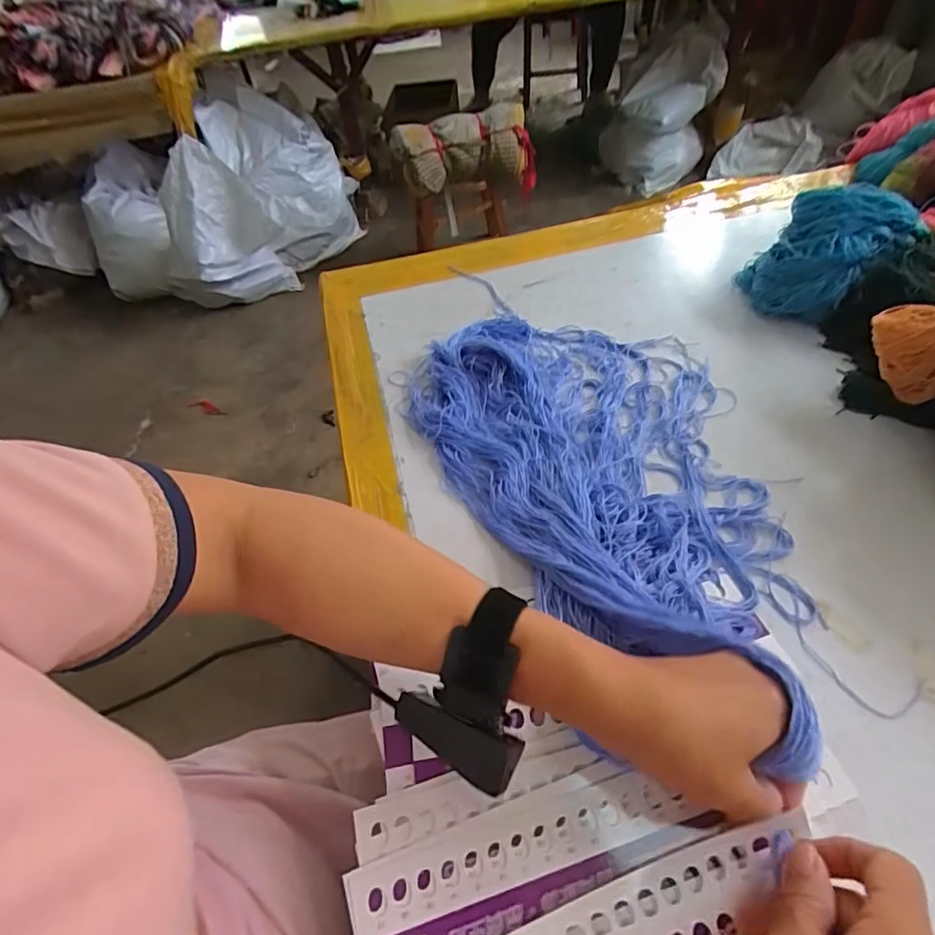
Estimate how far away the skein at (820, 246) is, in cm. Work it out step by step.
Endpoints: (754, 310), (898, 194)
Physical size ~ 19.6 cm
Size in pixels = sqrt((898 - 754)**2 + (310 - 194)**2) = 185 px
Focal length ~ 550 px
Distance = focal length * physical size / size in pixels = 550 * 19.6 / 185 = 58.3 cm
